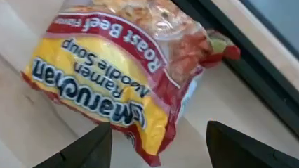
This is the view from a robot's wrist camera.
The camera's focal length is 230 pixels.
how far is the Maruchan ramen packet @ (123, 76) off the gripper centerline, left or right? Use cm.
=> 2.3 cm left
From this vantage point, how far off is the Maruchan ramen packet @ (123, 76)? Use cm.
=> 14.3 cm
Up-down offset from the TCP line to the Maruchan ramen packet @ (123, 76), per the wrist camera? Use cm.
=> 1.7 cm up
